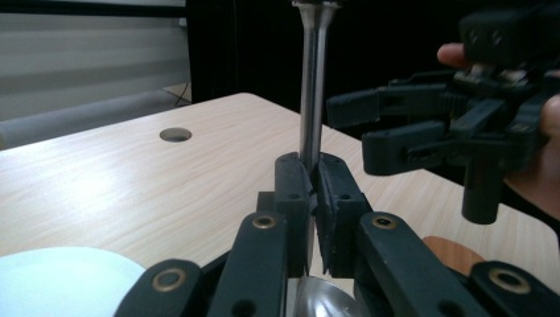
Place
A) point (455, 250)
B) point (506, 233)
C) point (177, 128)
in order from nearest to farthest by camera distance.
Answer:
1. point (455, 250)
2. point (506, 233)
3. point (177, 128)

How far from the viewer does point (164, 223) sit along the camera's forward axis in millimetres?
292

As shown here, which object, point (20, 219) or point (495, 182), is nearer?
point (495, 182)

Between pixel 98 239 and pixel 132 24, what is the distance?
4.628ft

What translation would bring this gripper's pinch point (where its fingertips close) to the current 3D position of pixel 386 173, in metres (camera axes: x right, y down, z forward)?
(0.045, 0.001, 0.036)

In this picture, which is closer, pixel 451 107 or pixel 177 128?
pixel 451 107

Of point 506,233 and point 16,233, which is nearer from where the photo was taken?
point 16,233

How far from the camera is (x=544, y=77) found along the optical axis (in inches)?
6.42

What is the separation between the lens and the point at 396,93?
0.210m

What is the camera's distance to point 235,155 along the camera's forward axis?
42.4 cm

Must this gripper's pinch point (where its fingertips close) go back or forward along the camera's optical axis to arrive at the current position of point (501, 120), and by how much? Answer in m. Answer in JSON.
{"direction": "forward", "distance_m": 0.045}

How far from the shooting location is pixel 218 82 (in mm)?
1427

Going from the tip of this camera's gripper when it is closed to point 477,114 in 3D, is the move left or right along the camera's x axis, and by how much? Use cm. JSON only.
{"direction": "right", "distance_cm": 9.7}

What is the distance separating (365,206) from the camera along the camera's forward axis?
0.077 meters

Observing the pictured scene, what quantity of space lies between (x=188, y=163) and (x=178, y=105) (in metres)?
1.620

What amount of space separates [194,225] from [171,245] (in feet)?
0.107

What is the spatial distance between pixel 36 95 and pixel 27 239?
124.0 cm

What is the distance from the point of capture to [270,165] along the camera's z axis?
0.413 meters

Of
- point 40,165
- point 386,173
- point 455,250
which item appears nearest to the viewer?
point 386,173

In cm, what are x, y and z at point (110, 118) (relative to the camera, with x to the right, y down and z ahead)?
(-93.1, -22.1, 156.9)

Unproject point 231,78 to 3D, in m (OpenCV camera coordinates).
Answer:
(-0.231, -0.391, 1.401)

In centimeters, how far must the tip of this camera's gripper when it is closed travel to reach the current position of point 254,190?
25.1

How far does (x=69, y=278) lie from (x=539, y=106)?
0.328m

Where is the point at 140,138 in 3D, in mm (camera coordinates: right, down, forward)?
(-206, -30, 425)

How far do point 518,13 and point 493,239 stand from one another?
292mm

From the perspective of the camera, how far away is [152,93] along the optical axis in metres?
1.885

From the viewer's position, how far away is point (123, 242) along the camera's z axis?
0.266 metres
